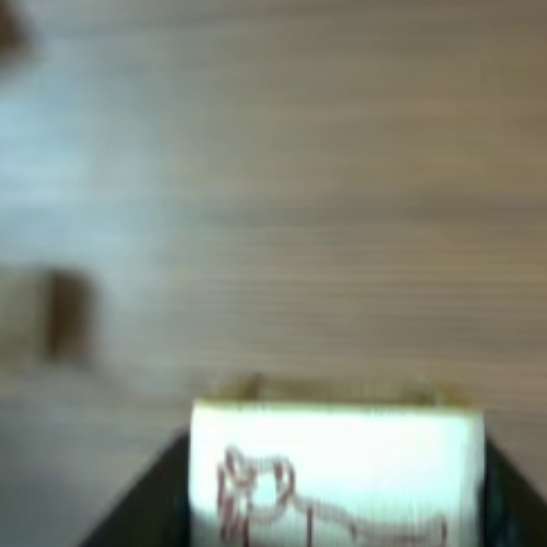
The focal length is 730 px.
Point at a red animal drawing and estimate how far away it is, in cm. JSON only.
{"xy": [276, 518], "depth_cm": 7.3}
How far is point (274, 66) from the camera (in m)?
0.214
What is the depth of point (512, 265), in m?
0.196
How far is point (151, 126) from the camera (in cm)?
22.1
